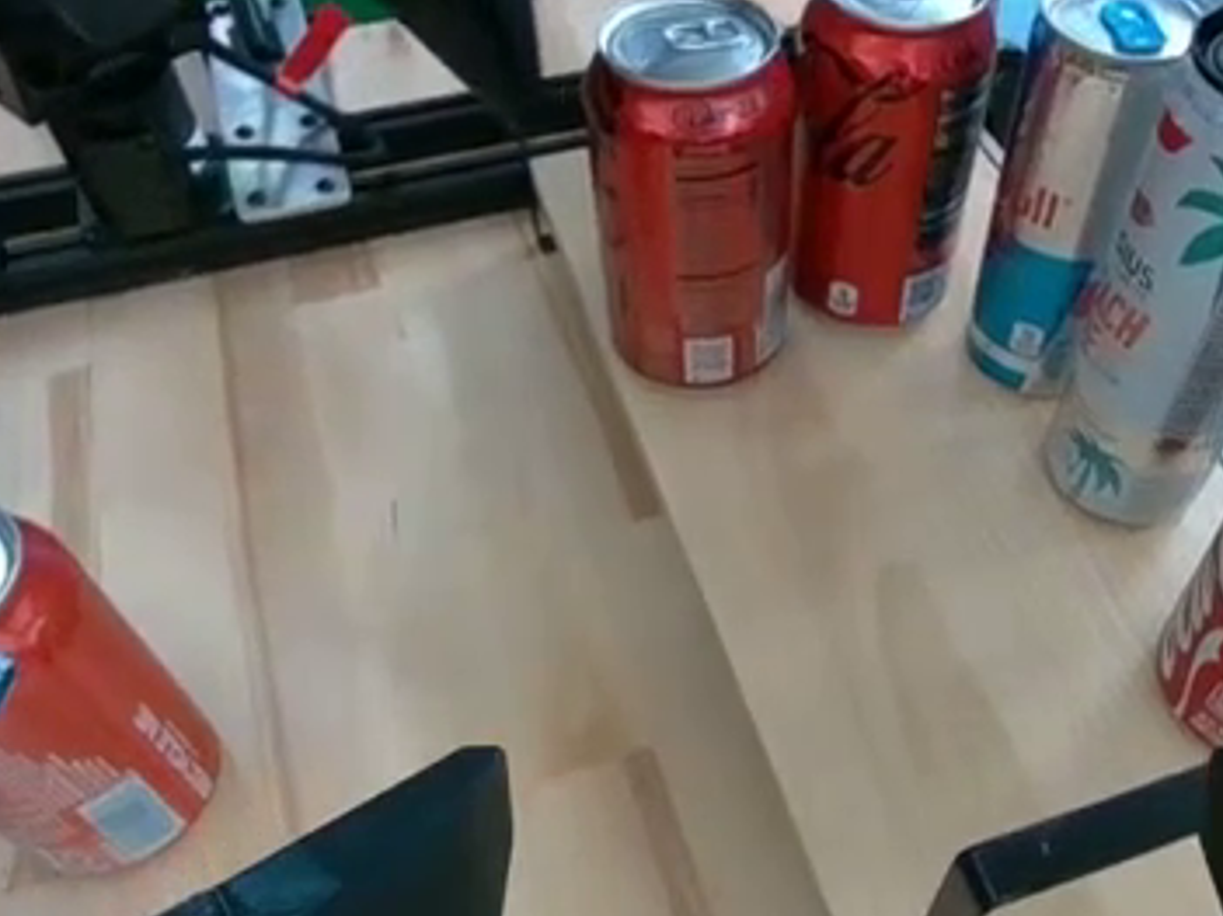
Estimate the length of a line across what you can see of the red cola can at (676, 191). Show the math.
True size ≈ 6.2 cm
Endpoints: (597, 191), (789, 191)
Apparent size = 789 - 597 = 192 px
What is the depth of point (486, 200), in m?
0.54
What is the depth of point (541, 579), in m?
0.42
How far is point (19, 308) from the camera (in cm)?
49.7
